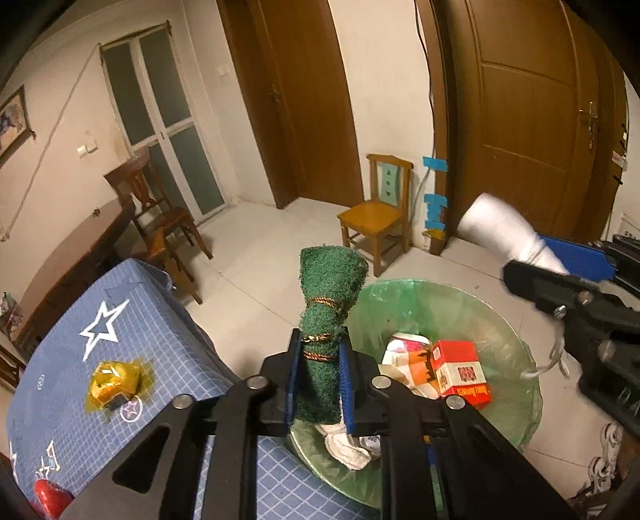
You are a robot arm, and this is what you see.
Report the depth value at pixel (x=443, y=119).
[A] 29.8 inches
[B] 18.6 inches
A
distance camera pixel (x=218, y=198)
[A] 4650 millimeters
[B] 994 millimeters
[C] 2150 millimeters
C
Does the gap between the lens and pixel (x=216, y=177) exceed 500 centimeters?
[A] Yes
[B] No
B
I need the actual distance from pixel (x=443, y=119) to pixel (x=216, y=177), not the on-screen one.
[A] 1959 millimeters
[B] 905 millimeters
A
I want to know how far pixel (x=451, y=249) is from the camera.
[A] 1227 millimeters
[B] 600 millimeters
A
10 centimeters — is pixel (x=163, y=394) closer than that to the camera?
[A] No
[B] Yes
A
